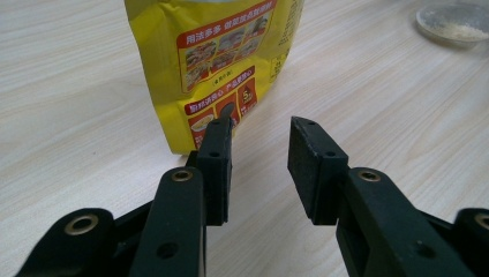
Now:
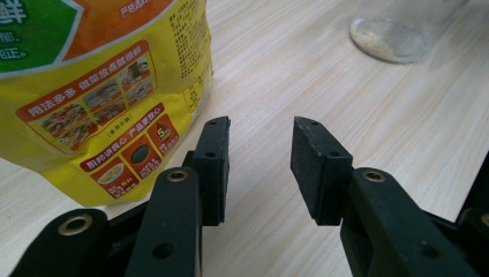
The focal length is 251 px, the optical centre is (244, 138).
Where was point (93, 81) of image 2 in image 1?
[234, 24]
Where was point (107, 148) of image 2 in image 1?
[208, 96]
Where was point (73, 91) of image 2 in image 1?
[218, 29]
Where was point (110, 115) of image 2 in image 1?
[220, 65]
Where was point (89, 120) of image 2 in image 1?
[208, 64]
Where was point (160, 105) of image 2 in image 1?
[253, 68]
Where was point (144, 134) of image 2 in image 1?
[235, 92]
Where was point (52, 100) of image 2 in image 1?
[204, 33]
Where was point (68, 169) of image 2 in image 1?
[174, 108]
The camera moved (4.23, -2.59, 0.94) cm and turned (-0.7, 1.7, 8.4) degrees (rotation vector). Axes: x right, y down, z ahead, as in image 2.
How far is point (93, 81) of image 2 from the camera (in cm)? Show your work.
Match in image 1: (234, 24)
Lens distortion: small
Corrected for the turn = (234, 24) rotated by (0.7, -1.7, -8.4) degrees = (210, 23)
Parallax in x = 210 − 93 = 117 px
Pixels from centre = 210 − 244 = -34 px
Depth = (focal length × move right − pixels from centre × move ahead) ÷ parallax = (251 × 4.23 − (-34) × 0.94) ÷ 117 = (1061.73 − (-31.96)) ÷ 117 = 1093.69 ÷ 117 = 9.3 cm
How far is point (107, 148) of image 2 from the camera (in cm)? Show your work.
Match in image 1: (208, 96)
Lens distortion: small
Corrected for the turn = (208, 96) rotated by (0.7, -1.7, -8.4) degrees = (194, 99)
Parallax in x = 194 − 107 = 87 px
Pixels from centre = 194 − 244 = -50 px
Depth = (focal length × move right − pixels from centre × move ahead) ÷ parallax = (251 × 4.23 − (-50) × 0.94) ÷ 87 = (1061.73 − (-47)) ÷ 87 = 1108.73 ÷ 87 = 12.7 cm
